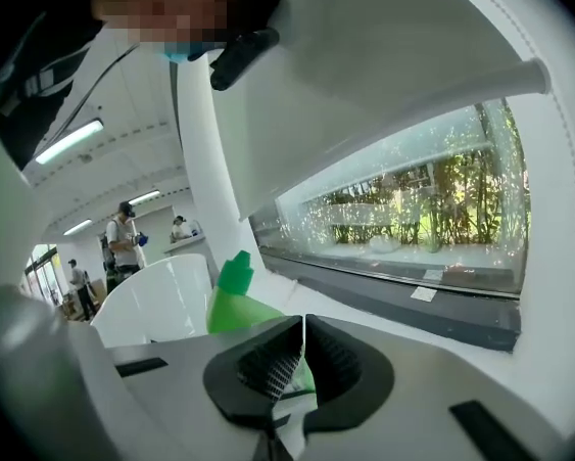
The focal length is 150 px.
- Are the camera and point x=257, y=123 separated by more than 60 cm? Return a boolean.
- False
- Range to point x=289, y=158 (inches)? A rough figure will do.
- Roughly 9 in
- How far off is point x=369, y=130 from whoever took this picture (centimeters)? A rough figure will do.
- Roughly 11 cm
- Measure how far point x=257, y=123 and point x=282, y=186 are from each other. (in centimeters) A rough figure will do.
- Roughly 15 cm
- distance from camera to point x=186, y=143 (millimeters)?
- Roughly 635 mm
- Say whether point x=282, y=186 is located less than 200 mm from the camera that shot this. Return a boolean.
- False
